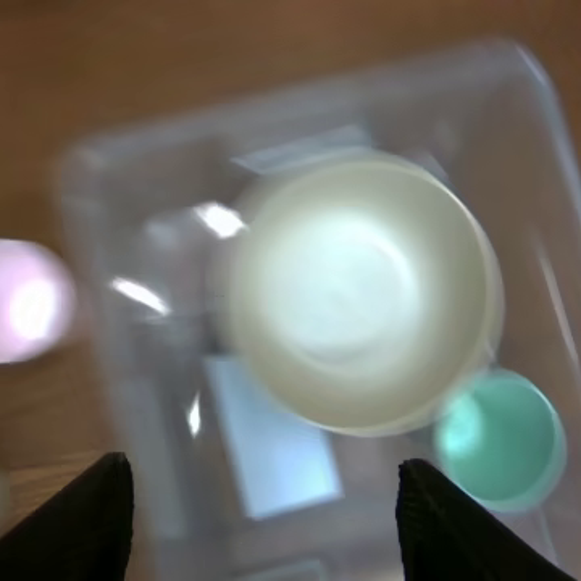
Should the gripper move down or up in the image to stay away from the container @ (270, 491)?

up

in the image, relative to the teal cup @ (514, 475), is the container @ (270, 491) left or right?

left

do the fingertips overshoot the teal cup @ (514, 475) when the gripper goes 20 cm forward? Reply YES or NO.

YES

